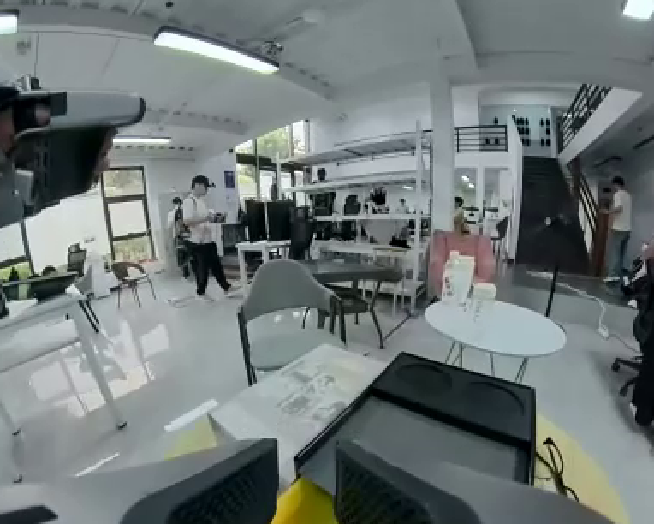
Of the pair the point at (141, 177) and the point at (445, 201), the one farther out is the point at (141, 177).
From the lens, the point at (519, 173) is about 12.8ft away.
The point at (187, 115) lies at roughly 12.7ft from the camera.
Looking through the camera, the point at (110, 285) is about 15.0ft away.
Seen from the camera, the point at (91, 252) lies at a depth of 14.0ft.
